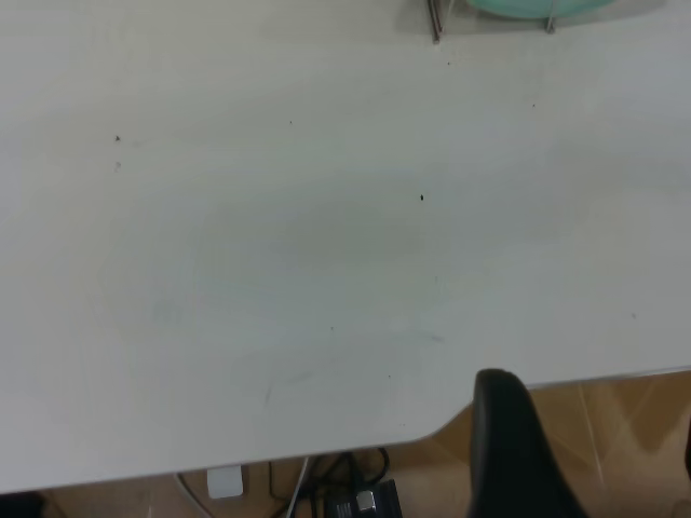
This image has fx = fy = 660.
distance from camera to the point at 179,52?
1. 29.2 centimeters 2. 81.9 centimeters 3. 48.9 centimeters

3

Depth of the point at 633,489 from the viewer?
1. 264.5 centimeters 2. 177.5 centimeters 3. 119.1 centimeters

3

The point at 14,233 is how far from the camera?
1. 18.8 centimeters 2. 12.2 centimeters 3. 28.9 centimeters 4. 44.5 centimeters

4

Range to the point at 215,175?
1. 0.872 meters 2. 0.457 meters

2

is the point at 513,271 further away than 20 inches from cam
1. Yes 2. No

2

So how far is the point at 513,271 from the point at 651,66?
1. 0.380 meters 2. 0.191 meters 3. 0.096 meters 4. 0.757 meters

2

